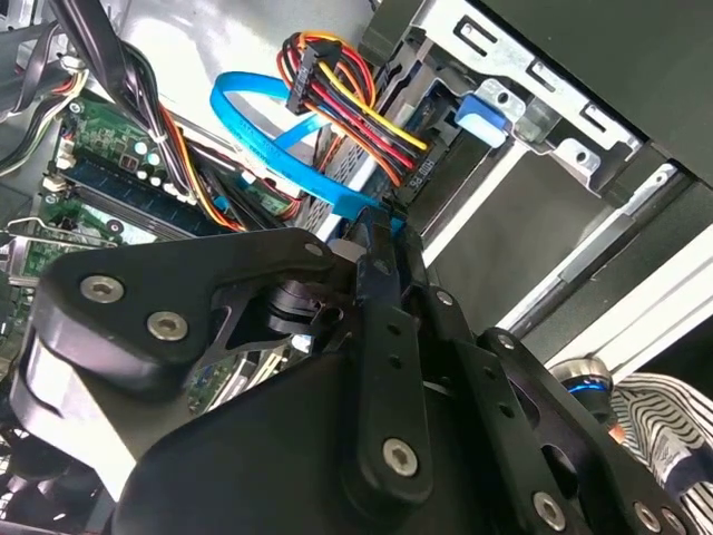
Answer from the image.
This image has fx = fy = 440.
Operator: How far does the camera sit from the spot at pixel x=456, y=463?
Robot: Around 3.0 in.
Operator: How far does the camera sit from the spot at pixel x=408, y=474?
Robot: Around 2.4 in.
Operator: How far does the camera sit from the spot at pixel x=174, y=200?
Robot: Around 11.6 in.
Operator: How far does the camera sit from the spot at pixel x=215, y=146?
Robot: Around 11.4 in.
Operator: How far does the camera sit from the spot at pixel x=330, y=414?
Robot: Around 2.9 in.
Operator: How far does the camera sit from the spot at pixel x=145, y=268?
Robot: Around 3.1 in.
